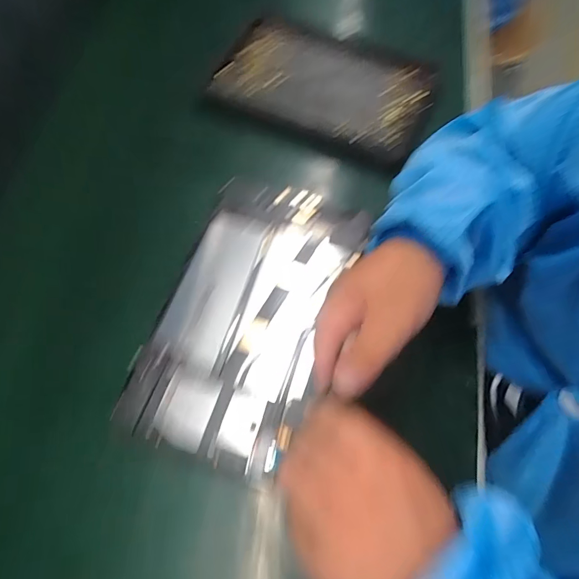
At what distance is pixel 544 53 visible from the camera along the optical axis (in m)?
0.94

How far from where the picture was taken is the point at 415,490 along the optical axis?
0.599 feet

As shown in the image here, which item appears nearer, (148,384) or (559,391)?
(559,391)

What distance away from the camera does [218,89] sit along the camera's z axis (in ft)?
1.48

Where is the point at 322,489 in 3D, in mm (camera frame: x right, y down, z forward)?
(16, 95, 186)

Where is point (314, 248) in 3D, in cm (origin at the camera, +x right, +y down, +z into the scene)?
(2.3, -3.7, 36.0)

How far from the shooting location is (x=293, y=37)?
479mm

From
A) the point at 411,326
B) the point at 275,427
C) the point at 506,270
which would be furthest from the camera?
the point at 275,427

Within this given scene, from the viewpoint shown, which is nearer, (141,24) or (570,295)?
(570,295)

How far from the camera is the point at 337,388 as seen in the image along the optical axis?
9.00 inches

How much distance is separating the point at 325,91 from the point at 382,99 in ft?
0.21

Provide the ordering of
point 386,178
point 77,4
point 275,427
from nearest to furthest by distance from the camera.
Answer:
point 275,427
point 386,178
point 77,4

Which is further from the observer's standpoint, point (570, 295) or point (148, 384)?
point (148, 384)

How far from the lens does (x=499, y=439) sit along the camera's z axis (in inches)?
12.06

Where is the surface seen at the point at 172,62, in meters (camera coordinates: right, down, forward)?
(-0.236, -0.459, 0.796)

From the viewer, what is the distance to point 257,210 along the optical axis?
14.90 inches

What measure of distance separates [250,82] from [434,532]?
0.46 meters

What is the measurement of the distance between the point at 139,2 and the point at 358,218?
850 millimetres

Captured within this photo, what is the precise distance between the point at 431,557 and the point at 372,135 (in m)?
0.39

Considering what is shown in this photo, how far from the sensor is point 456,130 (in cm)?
31.6

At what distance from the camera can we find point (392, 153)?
0.42 meters

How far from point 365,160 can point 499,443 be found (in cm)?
29.7

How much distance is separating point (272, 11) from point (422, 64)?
71.3 centimetres
